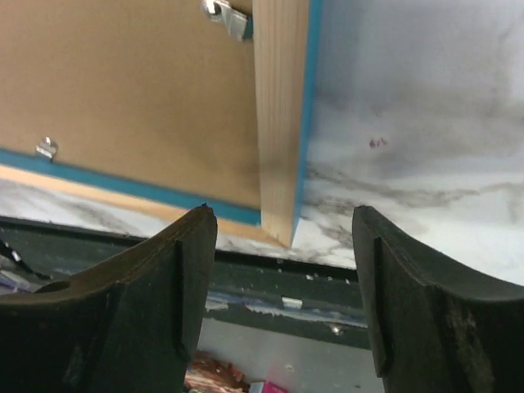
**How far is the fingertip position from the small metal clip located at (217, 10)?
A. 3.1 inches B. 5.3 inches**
A

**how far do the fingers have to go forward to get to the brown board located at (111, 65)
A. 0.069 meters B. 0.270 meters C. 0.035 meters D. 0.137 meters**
C

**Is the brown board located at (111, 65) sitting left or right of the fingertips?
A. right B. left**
B

